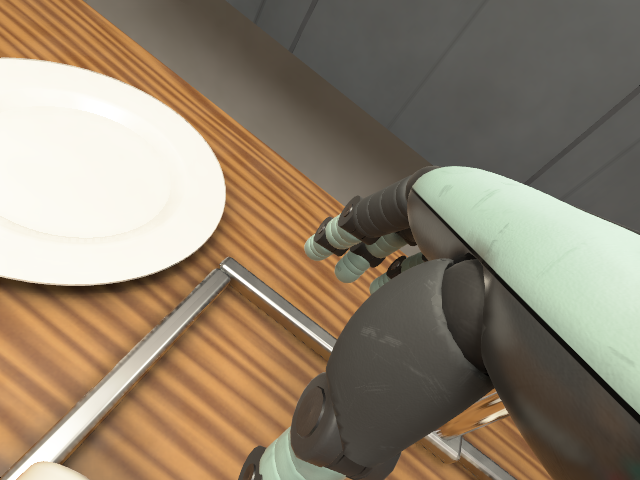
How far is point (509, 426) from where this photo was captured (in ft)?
1.41

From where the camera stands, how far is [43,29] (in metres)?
0.45

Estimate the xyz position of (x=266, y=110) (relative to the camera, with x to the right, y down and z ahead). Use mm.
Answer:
(-156, -377, 1160)

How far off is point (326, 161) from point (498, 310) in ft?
3.71

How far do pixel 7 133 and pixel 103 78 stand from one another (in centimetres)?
12.0

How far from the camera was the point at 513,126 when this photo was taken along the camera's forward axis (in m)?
0.63

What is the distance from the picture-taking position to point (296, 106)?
1.12 metres

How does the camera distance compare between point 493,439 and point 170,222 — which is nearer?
point 170,222

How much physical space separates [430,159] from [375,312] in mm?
672

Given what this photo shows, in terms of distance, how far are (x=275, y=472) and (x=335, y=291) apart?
12.63 inches

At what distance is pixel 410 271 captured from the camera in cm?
8.4

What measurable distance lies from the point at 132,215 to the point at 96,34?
29.0 cm

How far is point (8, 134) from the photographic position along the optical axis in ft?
1.11

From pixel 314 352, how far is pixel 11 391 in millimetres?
219

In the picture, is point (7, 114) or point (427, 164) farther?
point (427, 164)

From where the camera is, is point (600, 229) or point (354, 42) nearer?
point (600, 229)

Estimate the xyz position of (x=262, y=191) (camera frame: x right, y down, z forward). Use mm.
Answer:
(-67, -56, 463)

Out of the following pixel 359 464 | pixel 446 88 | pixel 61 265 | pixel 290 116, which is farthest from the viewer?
pixel 290 116

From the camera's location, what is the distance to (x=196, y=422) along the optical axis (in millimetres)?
279

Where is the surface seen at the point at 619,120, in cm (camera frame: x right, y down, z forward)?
(43.0, -17.2, 57.3)

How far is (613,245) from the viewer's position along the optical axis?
0.198 feet

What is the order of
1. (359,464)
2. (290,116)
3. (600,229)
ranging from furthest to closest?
(290,116), (359,464), (600,229)

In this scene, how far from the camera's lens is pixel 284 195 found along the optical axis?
0.48 meters
